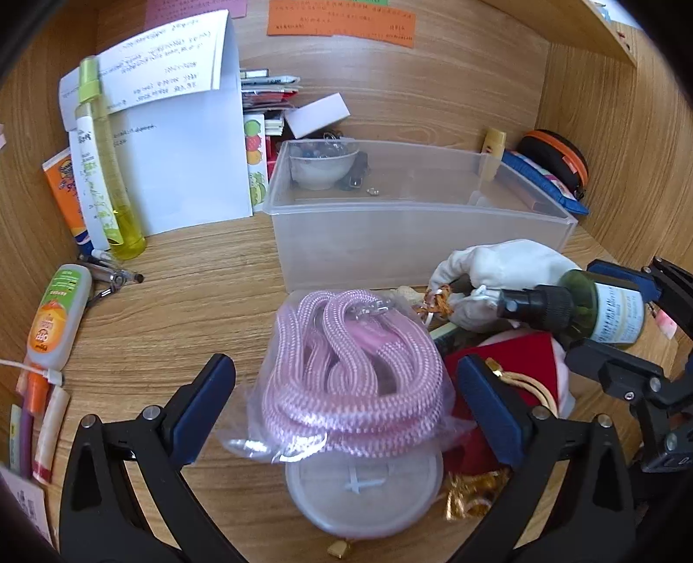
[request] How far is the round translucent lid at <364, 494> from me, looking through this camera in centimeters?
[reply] 7.7cm
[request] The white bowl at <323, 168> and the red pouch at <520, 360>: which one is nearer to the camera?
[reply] the red pouch
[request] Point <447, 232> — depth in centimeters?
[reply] 16.7cm
